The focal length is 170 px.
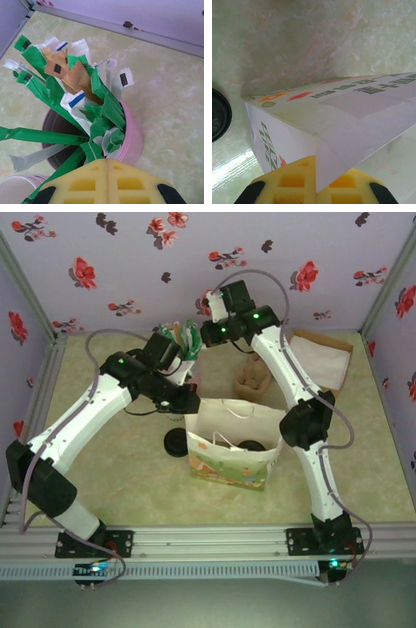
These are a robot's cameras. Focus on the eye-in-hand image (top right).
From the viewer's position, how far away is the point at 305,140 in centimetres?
9.5

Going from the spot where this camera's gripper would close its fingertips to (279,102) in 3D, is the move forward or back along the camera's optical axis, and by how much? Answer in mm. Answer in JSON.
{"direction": "forward", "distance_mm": 81}

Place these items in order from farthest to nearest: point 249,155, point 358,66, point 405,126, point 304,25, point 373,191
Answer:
1. point 358,66
2. point 304,25
3. point 249,155
4. point 405,126
5. point 373,191

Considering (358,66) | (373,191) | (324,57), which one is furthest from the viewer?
(358,66)

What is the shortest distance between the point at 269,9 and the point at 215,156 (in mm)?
263

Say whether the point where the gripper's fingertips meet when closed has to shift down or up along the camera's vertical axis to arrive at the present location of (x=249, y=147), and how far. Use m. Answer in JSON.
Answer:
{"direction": "down", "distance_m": 0.051}

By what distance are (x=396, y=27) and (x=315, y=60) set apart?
28.9 centimetres

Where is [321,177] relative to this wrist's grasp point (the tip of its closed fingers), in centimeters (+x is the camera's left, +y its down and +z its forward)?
(-0.2, 0.1, -2.8)

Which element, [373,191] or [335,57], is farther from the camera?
[335,57]

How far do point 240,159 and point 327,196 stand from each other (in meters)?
0.279

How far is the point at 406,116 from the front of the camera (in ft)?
0.299

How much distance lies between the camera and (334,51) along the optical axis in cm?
36.8

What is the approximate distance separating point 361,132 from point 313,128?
0.089ft

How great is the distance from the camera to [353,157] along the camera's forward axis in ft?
0.225

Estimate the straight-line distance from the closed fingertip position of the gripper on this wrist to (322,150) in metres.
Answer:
0.016

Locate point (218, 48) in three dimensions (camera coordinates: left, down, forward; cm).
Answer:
(14.7, -8.2, 25.6)

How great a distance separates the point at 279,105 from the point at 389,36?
423mm

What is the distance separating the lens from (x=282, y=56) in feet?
1.016

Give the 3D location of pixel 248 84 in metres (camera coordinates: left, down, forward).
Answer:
(0.111, -0.029, 0.285)

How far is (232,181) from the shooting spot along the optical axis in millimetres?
288

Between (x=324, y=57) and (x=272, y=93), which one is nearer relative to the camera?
(x=272, y=93)

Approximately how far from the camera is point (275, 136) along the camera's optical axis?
0.476 feet

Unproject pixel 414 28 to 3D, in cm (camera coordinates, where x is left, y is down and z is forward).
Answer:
(-31.4, -22.9, 51.6)

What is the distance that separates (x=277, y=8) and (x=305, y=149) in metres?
0.283

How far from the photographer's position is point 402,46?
493 mm

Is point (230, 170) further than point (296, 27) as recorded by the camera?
No

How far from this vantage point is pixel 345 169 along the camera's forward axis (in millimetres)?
68
